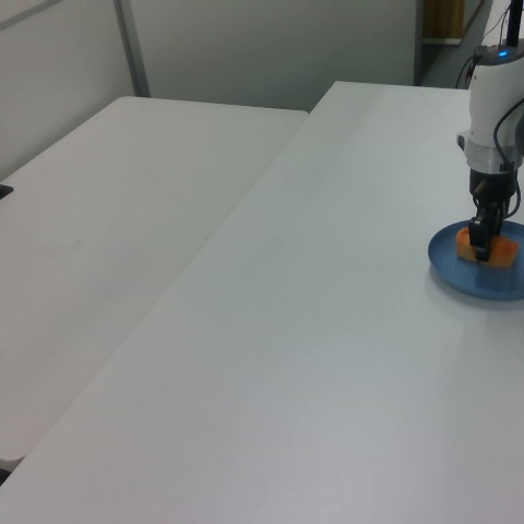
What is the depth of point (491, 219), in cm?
111.8
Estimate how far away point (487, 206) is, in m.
1.095
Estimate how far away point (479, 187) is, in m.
1.084
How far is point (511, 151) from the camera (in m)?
1.028
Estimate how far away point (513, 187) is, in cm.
108.4
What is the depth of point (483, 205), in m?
1.098
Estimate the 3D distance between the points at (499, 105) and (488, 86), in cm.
3.2
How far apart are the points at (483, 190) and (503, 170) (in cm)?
5.1
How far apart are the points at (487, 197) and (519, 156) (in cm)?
8.2
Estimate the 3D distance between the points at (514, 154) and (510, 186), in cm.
6.2
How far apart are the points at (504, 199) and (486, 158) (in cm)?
8.5
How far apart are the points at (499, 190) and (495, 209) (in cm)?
5.0
